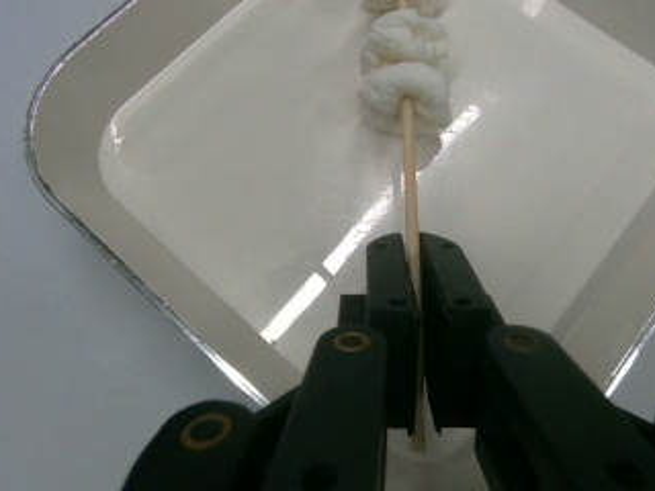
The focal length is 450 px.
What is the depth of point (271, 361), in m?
0.107
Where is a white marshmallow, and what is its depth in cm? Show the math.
Pixel: (408, 37)
Endpoints: (364, 43), (447, 33)
Apparent span = √((447 − 364)² + (43 − 33)²) = 84 px
Real span ≈ 2.1 cm
Distance = focal length × real span ÷ apparent span = 450 × 2.1 ÷ 84 = 11.2 cm
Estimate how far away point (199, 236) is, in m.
0.118
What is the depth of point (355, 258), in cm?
11.6
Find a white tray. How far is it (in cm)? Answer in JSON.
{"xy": [209, 162], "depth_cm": 12.3}
